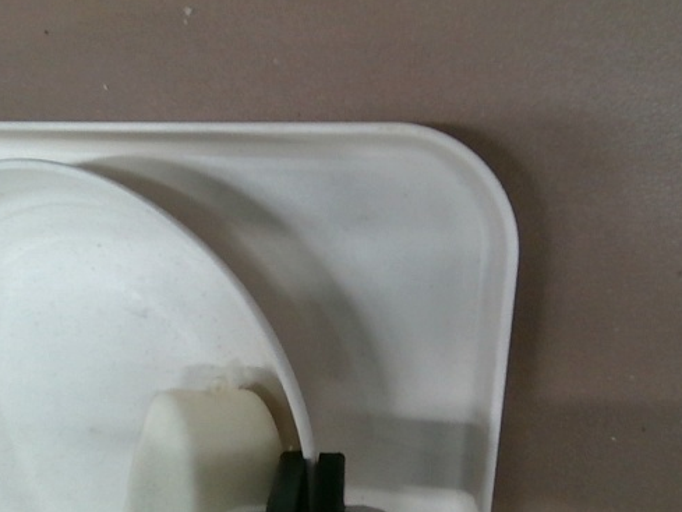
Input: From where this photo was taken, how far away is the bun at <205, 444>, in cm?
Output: about 15.5 cm
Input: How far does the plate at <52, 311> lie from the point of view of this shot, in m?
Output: about 0.209 m
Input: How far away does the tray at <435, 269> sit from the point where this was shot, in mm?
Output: about 161 mm
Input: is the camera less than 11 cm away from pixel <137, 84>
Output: no
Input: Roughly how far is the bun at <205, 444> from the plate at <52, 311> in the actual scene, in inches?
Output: about 3.8 in
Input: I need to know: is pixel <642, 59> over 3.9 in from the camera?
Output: yes
